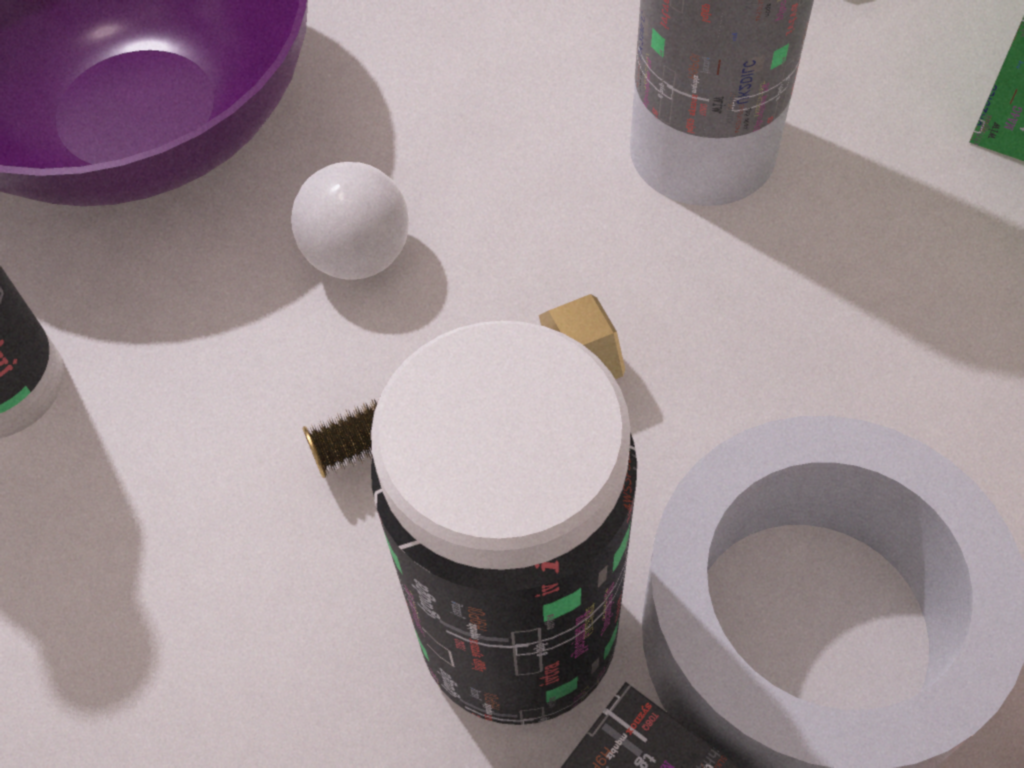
Between the jar at 508,514 and the ball at 350,220, which is at greater depth? The ball.
Is point 477,761 farther from the camera than point 806,150, or is it the other way around? Point 806,150.
Tell me how far into the scene point 640,582 sits, measured from the camera. No need to be exact. 0.41 meters.
If I drew a straight line from the ball at 350,220 to the jar at 508,514, how long would it be? No need to be exact. 0.20 meters.
Between point 127,440 and point 581,627, which is further from where the shot was taken? Point 127,440.
What's the depth to point 917,601? No need to be exact. 0.40 meters.
Tell me how far into the scene point 454,524 sits, measured from the camera. No need to be exact. 0.26 meters.
